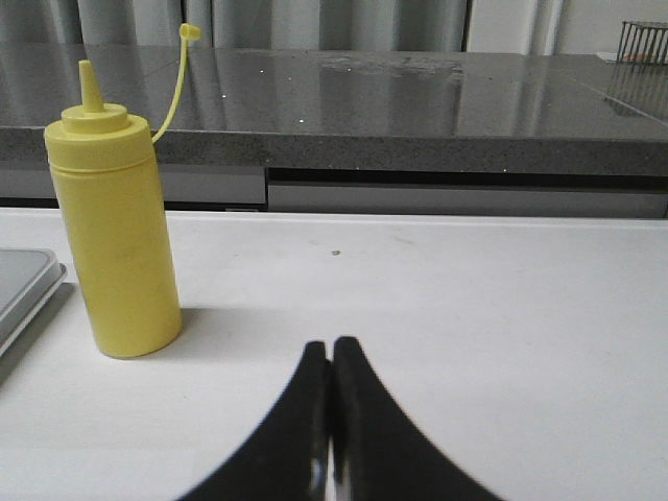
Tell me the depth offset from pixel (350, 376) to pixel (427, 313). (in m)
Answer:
Subtracting the depth of pixel (350, 376) from that of pixel (427, 313) gives 0.333 metres.
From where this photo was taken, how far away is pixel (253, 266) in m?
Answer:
Looking through the camera, pixel (253, 266) is about 0.492 metres away.
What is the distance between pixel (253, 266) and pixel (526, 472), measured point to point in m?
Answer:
Taking depth into account, pixel (253, 266) and pixel (526, 472) are 0.291 metres apart.
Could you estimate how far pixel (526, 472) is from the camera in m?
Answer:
Along the camera's viewing axis, pixel (526, 472) is 0.295 metres out.
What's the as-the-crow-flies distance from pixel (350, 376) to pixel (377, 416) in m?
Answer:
Pixel (377, 416) lies at a distance from pixel (350, 376) of about 0.014 metres.
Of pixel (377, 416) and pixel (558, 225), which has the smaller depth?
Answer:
Between pixel (558, 225) and pixel (377, 416), the nearer to the camera turns out to be pixel (377, 416).
